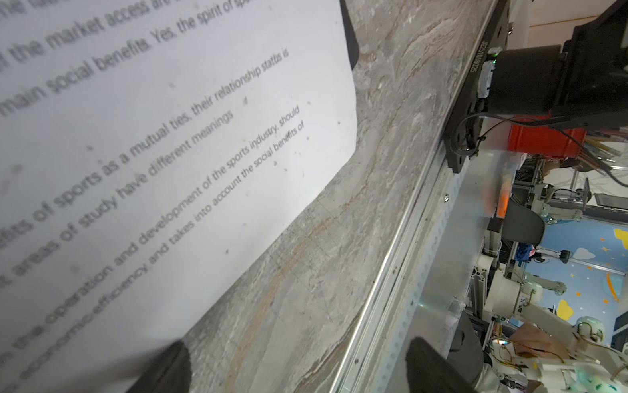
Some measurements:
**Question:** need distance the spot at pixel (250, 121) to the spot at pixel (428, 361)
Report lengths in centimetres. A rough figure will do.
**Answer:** 9 centimetres

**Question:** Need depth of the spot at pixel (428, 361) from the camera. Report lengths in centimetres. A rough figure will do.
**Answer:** 8 centimetres

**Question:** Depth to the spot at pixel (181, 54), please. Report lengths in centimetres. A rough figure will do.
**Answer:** 7 centimetres

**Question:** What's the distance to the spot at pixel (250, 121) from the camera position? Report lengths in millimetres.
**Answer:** 96 millimetres

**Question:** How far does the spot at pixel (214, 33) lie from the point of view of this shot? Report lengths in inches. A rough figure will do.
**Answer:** 3 inches

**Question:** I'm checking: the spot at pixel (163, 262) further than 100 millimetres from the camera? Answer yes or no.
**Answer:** No

